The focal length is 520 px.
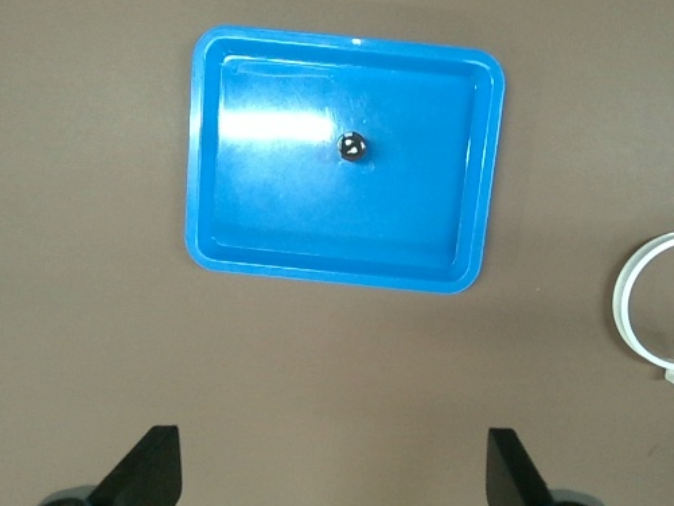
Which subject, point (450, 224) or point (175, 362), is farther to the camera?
point (175, 362)

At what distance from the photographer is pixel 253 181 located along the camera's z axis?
1.985 feet

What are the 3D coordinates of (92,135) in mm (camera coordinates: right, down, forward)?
(-278, -134, 609)

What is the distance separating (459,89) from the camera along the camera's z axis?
0.57 meters

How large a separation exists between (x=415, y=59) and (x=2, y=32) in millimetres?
457

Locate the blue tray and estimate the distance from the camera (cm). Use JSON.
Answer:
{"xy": [213, 234], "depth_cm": 61.7}

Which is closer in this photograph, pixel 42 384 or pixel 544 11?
pixel 544 11

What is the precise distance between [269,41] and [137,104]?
6.71 inches

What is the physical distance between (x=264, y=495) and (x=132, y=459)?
599mm

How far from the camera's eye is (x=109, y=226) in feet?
2.05

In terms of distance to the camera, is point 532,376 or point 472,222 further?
point 532,376

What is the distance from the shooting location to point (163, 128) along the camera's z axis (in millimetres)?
603

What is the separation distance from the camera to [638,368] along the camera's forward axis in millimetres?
610

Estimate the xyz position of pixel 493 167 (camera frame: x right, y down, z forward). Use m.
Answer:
(0.171, -0.093, 0.562)

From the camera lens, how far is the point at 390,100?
22.84 inches

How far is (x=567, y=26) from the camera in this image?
556 millimetres

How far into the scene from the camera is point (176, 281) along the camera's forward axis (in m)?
0.63

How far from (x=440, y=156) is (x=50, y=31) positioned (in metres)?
0.46
